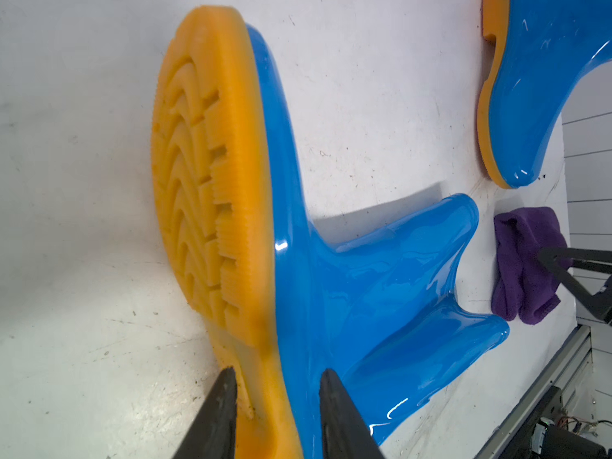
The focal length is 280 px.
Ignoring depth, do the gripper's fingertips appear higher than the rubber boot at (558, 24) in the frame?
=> Nope.
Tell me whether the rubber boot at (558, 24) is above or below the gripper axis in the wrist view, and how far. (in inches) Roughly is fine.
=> up by 5
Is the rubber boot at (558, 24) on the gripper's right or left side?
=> right
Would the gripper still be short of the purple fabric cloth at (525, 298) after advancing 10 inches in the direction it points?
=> Nope.
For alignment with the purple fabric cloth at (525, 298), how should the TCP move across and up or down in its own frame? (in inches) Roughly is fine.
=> right by 12, down by 5
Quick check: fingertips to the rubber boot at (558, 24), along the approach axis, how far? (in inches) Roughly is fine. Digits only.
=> 11
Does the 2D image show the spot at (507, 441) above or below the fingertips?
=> Below.
